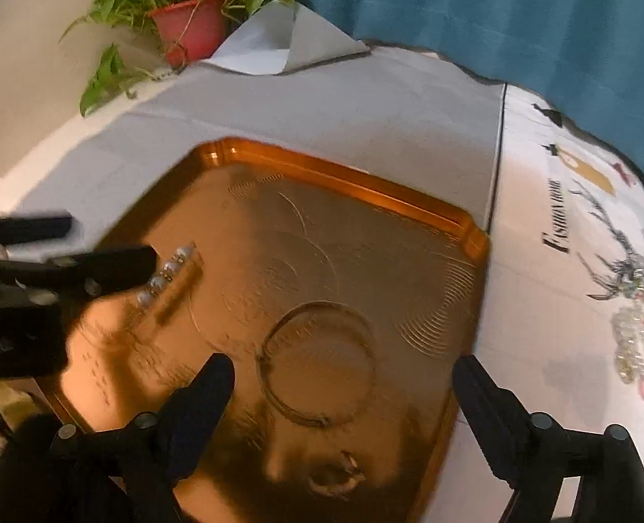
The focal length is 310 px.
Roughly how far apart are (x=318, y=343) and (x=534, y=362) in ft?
0.44

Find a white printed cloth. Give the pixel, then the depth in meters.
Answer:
(564, 242), 0.210 meters

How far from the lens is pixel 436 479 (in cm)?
10.2

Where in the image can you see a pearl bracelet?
(166, 274)

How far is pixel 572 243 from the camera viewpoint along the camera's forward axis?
0.21 metres

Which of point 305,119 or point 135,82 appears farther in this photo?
point 135,82

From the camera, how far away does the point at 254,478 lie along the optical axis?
117 millimetres

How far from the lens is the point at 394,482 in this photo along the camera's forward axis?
0.12 metres

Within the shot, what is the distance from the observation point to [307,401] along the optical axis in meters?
0.14

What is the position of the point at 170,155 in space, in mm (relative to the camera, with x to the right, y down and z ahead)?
(-155, -107, 272)

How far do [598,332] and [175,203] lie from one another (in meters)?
0.35

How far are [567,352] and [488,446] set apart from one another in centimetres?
14.1

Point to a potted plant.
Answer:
[190, 22]

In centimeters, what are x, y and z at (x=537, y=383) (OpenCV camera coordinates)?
(12.8, 7.3, 14.0)

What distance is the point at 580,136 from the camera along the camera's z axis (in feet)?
1.21

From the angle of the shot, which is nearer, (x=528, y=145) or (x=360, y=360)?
(x=360, y=360)

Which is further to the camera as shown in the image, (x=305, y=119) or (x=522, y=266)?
(x=305, y=119)

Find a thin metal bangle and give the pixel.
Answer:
(319, 369)

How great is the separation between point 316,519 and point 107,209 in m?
0.28

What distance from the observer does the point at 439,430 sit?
12.6 centimetres

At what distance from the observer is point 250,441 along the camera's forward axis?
0.422ft

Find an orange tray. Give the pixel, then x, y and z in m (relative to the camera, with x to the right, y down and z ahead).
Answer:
(340, 172), at (0.014, -0.069, 0.232)
